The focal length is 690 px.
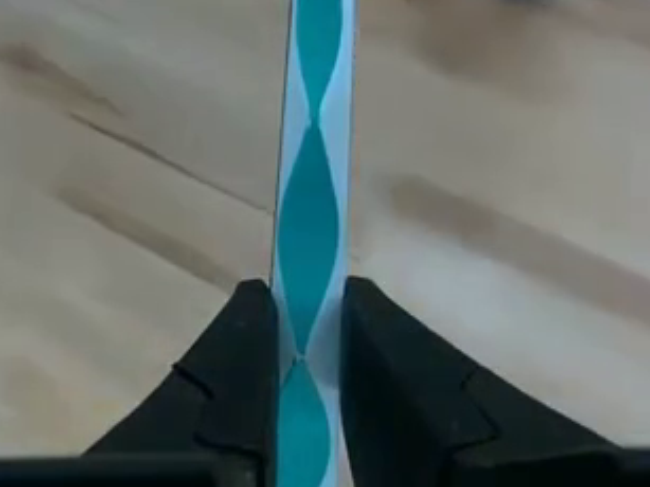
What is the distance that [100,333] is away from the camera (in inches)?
14.05

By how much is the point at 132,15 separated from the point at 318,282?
11.13 inches

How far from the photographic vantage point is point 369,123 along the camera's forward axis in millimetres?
311

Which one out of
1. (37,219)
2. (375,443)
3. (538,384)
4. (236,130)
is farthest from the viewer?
(37,219)

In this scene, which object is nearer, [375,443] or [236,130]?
[375,443]

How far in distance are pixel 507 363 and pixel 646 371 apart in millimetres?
53

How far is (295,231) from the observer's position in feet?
0.322

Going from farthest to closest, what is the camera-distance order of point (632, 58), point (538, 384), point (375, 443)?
point (538, 384) > point (632, 58) > point (375, 443)

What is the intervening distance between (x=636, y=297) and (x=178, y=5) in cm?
24.3

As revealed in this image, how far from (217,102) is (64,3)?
0.341ft

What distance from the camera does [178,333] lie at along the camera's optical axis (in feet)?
1.131

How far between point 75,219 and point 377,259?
0.162 m

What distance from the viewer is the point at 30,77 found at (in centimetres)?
35.4

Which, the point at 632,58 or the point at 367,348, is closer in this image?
the point at 367,348

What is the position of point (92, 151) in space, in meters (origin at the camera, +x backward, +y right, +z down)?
(-0.348, -0.122, -0.048)

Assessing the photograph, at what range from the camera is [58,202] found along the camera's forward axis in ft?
1.170

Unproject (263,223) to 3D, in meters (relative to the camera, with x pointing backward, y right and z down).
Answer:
(-0.328, -0.030, -0.010)

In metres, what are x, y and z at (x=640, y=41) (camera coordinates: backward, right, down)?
(-0.281, 0.124, -0.080)

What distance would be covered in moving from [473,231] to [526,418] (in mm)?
242

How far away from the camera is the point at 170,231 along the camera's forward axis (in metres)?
0.341

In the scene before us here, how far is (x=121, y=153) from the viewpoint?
344 millimetres

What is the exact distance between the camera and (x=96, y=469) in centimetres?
3.4

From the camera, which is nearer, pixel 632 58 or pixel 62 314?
pixel 632 58
